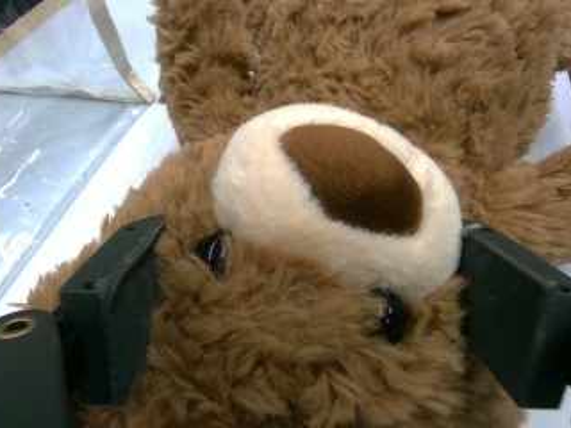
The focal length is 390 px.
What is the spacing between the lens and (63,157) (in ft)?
0.883

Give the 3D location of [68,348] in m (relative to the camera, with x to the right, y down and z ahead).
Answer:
(-0.034, 0.021, 0.058)

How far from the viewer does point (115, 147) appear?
272 millimetres

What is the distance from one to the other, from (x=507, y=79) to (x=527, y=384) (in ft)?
0.329

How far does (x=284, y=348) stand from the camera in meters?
0.076

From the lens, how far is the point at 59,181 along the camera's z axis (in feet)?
0.838

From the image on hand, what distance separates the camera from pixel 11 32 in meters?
0.384

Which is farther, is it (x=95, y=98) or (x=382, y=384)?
(x=95, y=98)

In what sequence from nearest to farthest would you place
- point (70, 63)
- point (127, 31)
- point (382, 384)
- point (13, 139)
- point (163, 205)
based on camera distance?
point (382, 384), point (163, 205), point (13, 139), point (70, 63), point (127, 31)

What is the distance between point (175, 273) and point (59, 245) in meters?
0.179

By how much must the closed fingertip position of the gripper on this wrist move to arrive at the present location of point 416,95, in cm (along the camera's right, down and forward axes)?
(3.8, -4.6, 1.3)

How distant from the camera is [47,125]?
29.4 cm

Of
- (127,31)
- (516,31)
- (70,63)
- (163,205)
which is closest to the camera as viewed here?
(163,205)

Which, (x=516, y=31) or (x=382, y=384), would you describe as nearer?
(x=382, y=384)

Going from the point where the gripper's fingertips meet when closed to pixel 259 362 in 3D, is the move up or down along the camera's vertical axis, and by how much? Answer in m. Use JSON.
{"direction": "down", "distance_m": 0.022}

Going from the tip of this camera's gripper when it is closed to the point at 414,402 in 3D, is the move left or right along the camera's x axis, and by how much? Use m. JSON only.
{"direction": "right", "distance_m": 0.021}

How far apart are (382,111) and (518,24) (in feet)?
0.164

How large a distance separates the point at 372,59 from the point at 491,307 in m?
0.089

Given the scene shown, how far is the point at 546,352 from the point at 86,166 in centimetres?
27.3

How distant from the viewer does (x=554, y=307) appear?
66 mm

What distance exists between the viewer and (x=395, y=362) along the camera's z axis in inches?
3.10

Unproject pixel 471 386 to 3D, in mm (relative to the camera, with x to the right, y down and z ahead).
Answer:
(40, 37, 84)

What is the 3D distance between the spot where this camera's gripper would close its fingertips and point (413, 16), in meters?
0.075

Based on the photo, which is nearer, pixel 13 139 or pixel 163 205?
pixel 163 205

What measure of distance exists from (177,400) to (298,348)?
2.6 cm

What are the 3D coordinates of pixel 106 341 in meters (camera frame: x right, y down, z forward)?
(-0.029, 0.020, 0.061)

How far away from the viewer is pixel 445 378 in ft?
0.267
